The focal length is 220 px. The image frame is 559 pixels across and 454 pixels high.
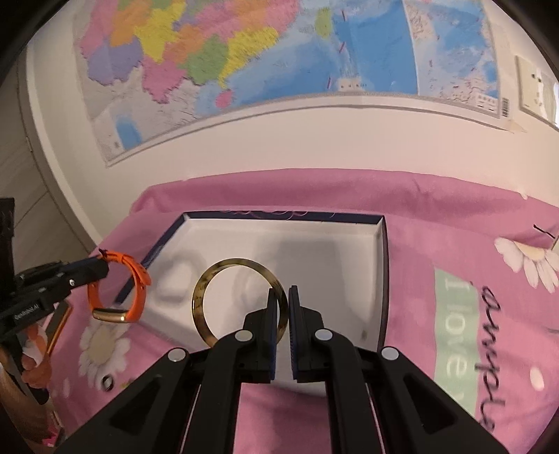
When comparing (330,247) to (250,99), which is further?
(250,99)

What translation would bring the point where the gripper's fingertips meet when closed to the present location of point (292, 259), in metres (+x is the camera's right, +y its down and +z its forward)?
(0.012, -0.017, 0.112)

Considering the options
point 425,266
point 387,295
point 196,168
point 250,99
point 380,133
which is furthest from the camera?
point 196,168

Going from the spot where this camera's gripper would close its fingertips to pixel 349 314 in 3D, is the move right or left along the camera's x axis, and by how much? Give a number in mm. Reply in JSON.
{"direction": "right", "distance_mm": 61}

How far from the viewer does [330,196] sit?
1.005 feet

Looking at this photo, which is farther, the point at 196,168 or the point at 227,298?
the point at 196,168

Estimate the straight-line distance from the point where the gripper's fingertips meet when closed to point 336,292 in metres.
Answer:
0.089

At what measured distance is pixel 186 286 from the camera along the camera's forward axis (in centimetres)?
24.6

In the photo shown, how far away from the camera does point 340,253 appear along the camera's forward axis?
0.233 metres

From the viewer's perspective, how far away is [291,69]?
0.216 m

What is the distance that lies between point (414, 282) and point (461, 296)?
0.055 m

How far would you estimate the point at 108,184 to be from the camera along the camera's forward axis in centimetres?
56.1

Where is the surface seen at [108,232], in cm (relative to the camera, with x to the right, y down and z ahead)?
(-92.6, -5.1, 87.8)

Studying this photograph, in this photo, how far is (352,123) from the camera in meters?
0.245

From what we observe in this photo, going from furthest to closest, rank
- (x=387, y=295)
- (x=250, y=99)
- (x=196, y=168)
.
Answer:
(x=196, y=168) → (x=250, y=99) → (x=387, y=295)

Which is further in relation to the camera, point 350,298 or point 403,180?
point 403,180

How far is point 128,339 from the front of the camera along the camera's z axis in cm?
19.9

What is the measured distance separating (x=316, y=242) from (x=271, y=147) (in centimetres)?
17.1

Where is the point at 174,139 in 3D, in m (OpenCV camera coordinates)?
(-0.212, -0.206, 0.355)

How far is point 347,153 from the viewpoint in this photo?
10.97 inches

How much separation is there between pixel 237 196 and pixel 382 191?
23.9cm

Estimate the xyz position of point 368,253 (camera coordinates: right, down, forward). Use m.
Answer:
(0.097, 0.013, 0.224)

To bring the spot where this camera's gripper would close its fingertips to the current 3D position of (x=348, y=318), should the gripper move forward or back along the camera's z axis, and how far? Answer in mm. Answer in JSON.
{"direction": "forward", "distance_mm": 47}

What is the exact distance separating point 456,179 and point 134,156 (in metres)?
0.676

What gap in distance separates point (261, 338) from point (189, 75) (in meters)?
0.384

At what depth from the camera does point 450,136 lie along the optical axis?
19.5cm

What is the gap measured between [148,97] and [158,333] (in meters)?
0.422
